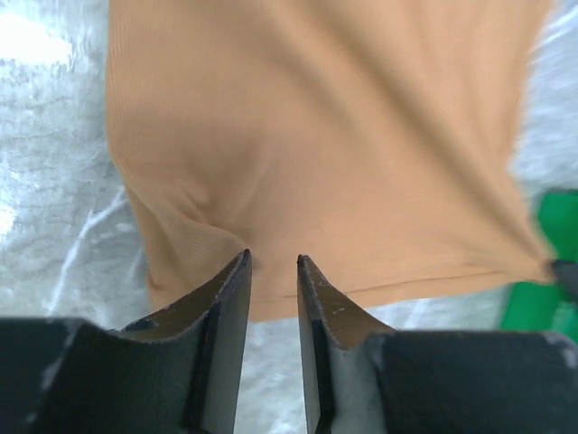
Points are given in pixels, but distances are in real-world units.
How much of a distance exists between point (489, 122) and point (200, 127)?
0.850ft

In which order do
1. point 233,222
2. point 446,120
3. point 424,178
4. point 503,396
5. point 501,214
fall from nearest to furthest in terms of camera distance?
1. point 503,396
2. point 233,222
3. point 446,120
4. point 424,178
5. point 501,214

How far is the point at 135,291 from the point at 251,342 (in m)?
0.090

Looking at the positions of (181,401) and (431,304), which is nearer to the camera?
(181,401)

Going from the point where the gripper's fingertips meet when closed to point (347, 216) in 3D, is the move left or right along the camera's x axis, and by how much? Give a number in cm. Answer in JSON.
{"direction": "right", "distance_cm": 4.9}

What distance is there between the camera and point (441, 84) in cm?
26.5

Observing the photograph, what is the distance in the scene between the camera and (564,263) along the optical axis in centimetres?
32.9

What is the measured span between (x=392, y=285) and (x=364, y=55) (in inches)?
6.97

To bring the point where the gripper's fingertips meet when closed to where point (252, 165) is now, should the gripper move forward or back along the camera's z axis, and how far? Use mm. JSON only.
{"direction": "forward", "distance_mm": 59}

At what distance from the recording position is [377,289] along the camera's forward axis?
28.6cm

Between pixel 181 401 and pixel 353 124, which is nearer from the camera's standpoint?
pixel 181 401

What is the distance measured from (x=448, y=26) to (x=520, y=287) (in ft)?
0.975

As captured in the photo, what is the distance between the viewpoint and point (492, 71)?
11.69 inches

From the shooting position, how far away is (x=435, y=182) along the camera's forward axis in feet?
0.946

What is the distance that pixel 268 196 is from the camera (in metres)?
0.219

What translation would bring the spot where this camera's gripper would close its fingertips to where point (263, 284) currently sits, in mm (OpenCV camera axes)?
(-10, 25, 82)

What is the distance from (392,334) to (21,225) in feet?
0.598

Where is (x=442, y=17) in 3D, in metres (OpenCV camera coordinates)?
(0.112, -0.145, 0.252)

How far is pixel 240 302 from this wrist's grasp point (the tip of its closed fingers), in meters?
0.032

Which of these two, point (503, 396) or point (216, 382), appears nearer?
point (503, 396)

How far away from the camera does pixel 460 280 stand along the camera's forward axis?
325mm

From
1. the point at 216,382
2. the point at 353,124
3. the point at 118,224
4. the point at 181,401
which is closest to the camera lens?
the point at 181,401

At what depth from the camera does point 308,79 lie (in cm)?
21.2

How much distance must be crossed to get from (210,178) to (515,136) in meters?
0.300

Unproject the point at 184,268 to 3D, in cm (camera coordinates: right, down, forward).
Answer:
(-5.6, 2.7, 19.1)

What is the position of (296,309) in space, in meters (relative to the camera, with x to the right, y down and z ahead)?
(0.006, 0.064, 0.251)

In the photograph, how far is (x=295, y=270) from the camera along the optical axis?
242mm
